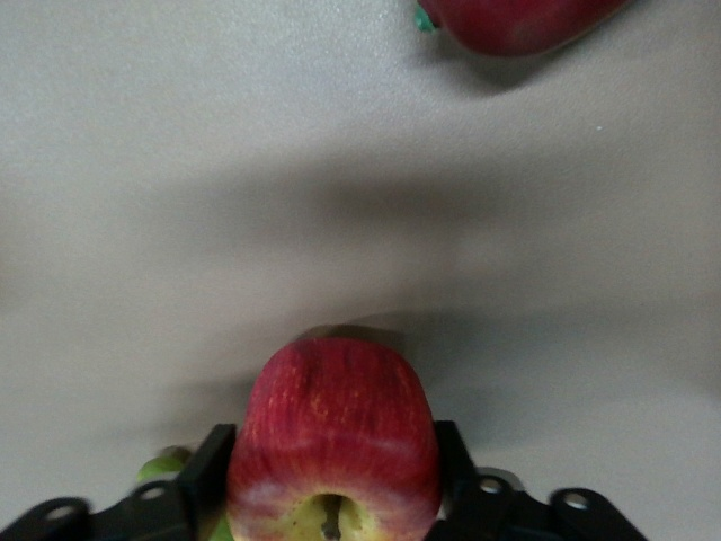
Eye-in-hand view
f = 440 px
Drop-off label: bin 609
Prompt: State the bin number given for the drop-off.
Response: The drop-off is bin 609.

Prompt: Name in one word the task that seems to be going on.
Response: Grasping

Prompt: Estimate how far pixel <513, 52> lies from the apple located at <332, 440> in the physical scene. [centimetres]
Response: approx. 10.4 cm

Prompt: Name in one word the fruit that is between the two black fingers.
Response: Apple

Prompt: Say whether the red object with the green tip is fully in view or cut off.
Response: Cut off by the edge

Prompt: I'd like the distance from the camera to the apple located at <332, 440>. [centimetres]
Response: approx. 11.6 cm

